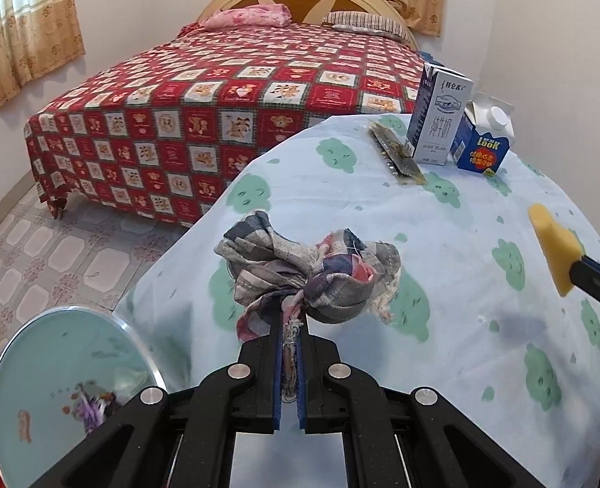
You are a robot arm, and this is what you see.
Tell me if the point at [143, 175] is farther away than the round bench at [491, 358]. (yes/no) Yes.
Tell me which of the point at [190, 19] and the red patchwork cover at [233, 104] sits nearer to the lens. That's the red patchwork cover at [233, 104].
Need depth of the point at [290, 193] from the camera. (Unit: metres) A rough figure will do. Its depth is about 0.27 metres.
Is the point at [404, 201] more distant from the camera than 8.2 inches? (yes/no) Yes.
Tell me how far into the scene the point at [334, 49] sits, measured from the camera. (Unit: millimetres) It's about 907 millimetres away.
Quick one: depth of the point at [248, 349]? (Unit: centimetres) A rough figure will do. It's roughly 9 centimetres from the lens.
